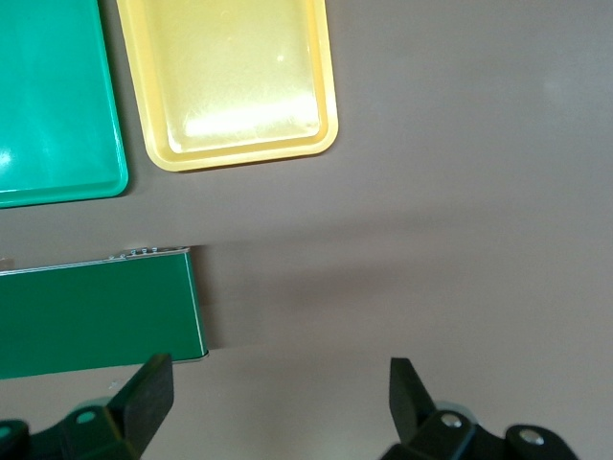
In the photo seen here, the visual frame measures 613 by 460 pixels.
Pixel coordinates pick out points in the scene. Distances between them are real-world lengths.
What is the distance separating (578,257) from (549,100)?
240 mm

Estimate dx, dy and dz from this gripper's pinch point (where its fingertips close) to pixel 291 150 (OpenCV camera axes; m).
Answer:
(-0.013, -0.170, 0.346)

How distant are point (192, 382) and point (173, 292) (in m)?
0.185

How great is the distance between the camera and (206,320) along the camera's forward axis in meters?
0.575

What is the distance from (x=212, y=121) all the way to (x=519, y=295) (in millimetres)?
531

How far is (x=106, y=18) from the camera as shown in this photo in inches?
19.65

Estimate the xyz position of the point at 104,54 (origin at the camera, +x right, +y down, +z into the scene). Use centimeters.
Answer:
(-27.2, -23.7, 49.0)

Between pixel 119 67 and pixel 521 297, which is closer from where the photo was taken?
pixel 119 67

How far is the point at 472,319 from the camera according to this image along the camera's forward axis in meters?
0.576

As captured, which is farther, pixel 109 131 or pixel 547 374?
pixel 547 374

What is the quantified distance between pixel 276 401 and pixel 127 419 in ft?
1.746

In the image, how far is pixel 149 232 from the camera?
1.808 feet

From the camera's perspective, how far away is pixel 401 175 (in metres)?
0.537

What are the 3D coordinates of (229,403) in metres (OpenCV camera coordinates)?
(-0.129, 0.281, 0.600)

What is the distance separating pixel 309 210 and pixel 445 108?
0.789 feet

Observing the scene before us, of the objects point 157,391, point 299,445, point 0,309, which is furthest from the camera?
point 299,445

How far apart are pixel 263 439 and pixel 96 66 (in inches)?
24.55

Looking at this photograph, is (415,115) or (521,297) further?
(521,297)

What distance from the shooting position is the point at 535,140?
52.9 centimetres

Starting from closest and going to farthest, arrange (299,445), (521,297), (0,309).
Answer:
(0,309), (521,297), (299,445)

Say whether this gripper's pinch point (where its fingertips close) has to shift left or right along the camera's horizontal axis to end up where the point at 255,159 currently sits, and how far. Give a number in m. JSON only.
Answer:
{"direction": "left", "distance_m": 0.063}

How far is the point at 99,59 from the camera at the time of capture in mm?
508

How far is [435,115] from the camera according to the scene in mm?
523

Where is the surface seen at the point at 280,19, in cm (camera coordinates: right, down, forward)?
(-3.9, -28.7, 49.9)

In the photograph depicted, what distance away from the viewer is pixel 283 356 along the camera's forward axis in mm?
586

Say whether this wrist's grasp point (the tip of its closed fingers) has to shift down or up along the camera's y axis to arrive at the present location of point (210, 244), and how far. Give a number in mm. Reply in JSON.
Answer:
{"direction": "up", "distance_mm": 40}

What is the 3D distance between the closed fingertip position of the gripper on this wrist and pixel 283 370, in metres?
0.457
